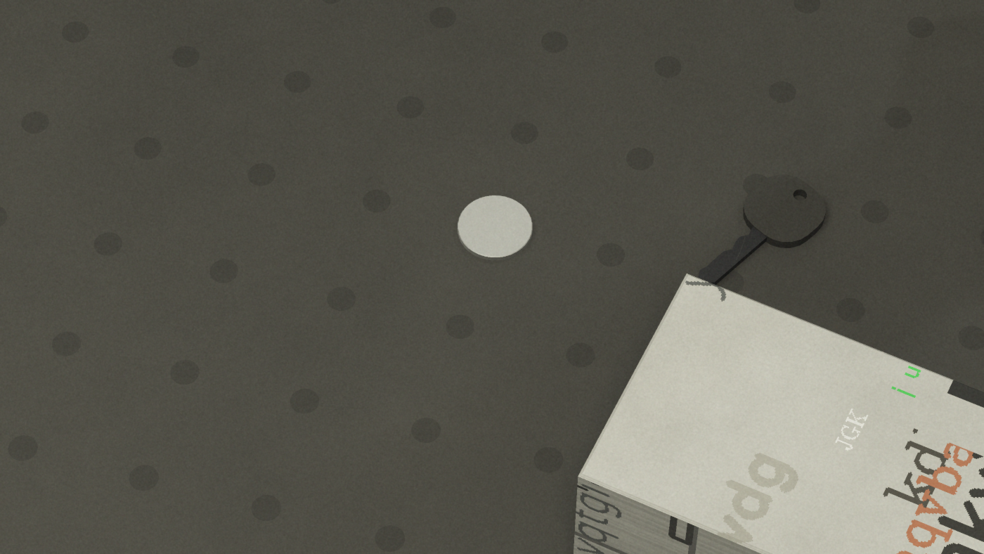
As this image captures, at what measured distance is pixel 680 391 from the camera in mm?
756

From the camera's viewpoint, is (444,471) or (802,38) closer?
(444,471)

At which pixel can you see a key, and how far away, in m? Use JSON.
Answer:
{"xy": [772, 222], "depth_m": 0.863}

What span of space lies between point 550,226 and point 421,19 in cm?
8.5

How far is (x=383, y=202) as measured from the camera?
87.1 centimetres

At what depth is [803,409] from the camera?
0.753 metres

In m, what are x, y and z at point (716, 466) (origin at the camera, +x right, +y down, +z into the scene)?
(0.056, 0.047, 0.744)

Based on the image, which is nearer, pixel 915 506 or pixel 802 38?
pixel 915 506

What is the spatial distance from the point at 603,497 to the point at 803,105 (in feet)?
0.627

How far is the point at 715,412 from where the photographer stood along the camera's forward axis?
0.753 m

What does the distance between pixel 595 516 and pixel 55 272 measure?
193mm

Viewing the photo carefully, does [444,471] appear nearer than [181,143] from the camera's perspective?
Yes

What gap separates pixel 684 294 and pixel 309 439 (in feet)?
0.399

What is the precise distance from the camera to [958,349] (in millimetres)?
844

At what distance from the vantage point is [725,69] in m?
0.898

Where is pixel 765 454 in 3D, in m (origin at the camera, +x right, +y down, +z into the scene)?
(0.068, 0.044, 0.746)

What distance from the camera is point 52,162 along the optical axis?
87.8 cm

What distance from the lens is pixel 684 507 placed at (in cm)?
73.8
